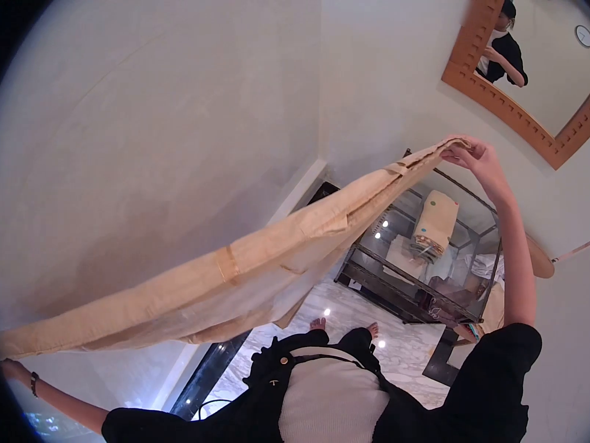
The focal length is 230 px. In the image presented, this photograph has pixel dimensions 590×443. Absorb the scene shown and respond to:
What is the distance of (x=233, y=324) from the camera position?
804mm

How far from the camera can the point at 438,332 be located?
4.086 ft

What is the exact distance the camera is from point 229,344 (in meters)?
1.360

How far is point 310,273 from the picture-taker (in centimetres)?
73.4

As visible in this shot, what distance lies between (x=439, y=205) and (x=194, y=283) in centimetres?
96.7

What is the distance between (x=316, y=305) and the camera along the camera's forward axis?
1.441 meters

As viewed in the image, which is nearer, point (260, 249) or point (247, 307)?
point (260, 249)

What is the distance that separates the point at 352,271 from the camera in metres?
1.098

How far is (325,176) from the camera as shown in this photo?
154.7cm

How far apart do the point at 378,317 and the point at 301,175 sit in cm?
106.2

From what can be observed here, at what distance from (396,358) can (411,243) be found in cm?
91.1

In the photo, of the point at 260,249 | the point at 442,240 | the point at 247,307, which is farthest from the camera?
the point at 442,240

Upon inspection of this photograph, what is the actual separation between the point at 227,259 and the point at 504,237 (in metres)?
0.445

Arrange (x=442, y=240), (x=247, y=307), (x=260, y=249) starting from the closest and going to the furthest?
(x=260, y=249), (x=247, y=307), (x=442, y=240)

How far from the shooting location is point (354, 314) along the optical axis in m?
1.382

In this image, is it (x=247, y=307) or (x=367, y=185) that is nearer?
(x=367, y=185)

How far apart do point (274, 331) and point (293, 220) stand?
124.4 centimetres

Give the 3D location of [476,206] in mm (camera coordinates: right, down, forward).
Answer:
(964, -86, 927)

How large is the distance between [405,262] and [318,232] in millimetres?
867

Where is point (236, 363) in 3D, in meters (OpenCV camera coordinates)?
(-0.423, 0.966, 1.307)

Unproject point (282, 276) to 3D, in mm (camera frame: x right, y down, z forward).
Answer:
(-31, 137, 557)

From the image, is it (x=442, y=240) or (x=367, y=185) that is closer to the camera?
(x=367, y=185)

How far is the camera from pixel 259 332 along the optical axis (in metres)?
1.361
